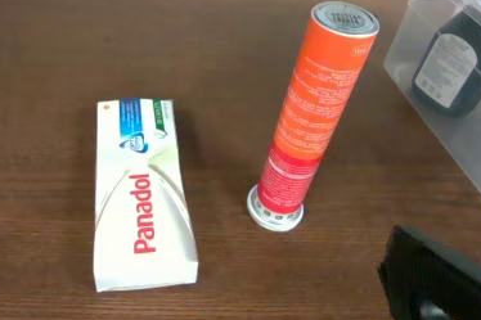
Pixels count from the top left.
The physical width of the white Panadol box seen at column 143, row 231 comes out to 1.9 in.
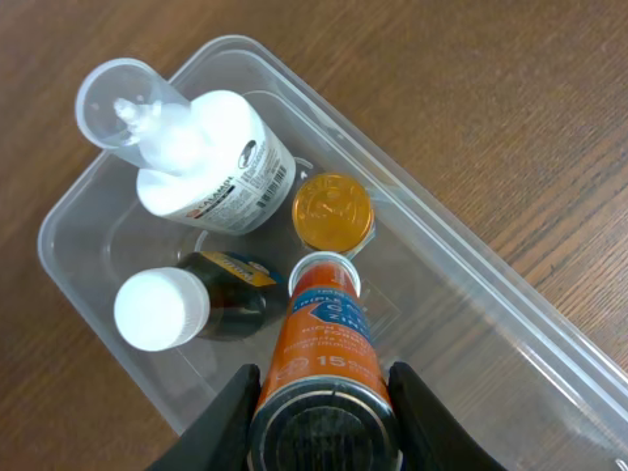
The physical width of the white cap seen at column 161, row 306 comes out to 1.3 in.
